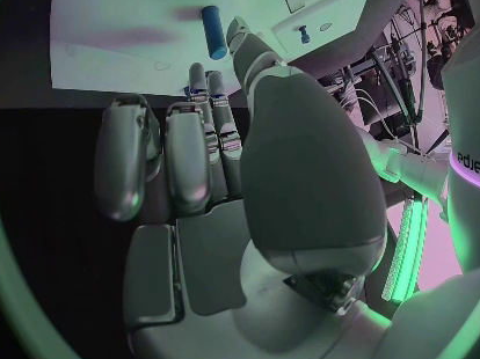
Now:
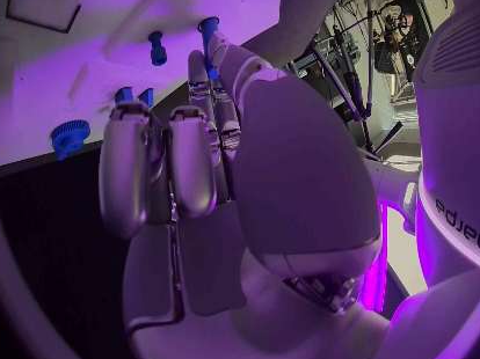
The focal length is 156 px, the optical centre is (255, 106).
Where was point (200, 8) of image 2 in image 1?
[326, 17]
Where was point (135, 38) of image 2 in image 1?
[293, 25]
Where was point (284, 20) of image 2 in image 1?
[358, 28]
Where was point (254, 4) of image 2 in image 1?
[347, 17]
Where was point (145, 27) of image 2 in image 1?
[302, 21]
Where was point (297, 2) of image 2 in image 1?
[368, 17]
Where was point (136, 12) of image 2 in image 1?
[302, 12]
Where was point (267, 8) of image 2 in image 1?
[352, 20]
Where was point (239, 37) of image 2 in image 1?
[332, 37]
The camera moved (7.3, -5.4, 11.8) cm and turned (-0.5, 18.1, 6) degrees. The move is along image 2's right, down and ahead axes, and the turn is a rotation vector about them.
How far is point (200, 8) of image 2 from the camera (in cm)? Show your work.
In image 1: (326, 17)
Lens distortion: too large to triangulate
Depth by eye ≈ 11.6 cm
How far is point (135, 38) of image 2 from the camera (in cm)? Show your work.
In image 1: (293, 25)
Lens distortion: too large to triangulate
Depth by eye ≈ 9.8 cm
